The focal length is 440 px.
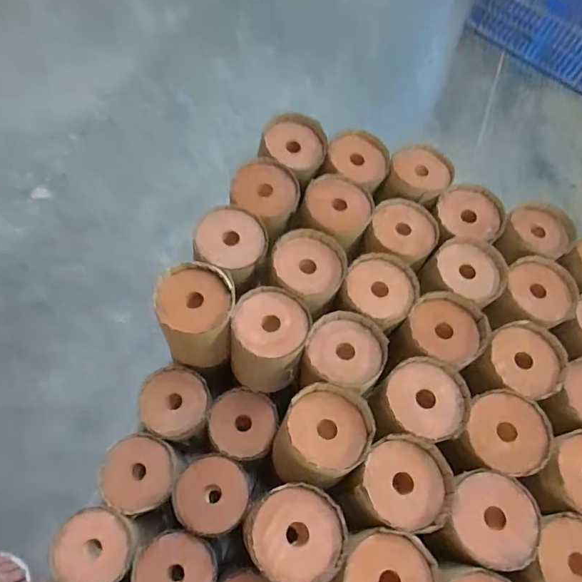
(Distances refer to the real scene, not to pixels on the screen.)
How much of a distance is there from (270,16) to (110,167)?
68.8cm

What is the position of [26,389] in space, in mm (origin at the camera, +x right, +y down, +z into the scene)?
(-498, 186, 806)

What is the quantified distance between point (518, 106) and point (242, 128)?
2.658 feet

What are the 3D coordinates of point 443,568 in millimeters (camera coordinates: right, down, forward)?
(136, 248, 389)

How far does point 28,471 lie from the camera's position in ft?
2.435

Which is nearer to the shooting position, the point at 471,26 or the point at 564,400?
the point at 564,400

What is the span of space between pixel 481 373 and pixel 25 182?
3.401ft

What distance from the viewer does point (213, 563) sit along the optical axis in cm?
45.0

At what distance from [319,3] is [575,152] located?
2.803ft

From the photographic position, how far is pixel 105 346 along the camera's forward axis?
2.962 ft

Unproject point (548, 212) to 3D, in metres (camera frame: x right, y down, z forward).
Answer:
(0.328, -0.098, 0.587)

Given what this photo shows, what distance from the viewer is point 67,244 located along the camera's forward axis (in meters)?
0.986

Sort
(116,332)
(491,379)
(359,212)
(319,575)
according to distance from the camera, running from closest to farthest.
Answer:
1. (319,575)
2. (491,379)
3. (359,212)
4. (116,332)

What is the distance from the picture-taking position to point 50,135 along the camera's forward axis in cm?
113.7

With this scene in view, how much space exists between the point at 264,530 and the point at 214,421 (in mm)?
160

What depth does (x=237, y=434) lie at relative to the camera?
0.515 metres

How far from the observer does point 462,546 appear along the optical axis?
0.392 metres

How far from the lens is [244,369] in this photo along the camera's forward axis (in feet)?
1.603

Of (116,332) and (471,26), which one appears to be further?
(471,26)

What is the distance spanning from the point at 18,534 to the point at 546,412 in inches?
32.84

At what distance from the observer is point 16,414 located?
0.777m

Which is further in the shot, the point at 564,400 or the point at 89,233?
the point at 89,233

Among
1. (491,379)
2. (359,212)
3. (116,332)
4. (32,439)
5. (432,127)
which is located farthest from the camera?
(432,127)
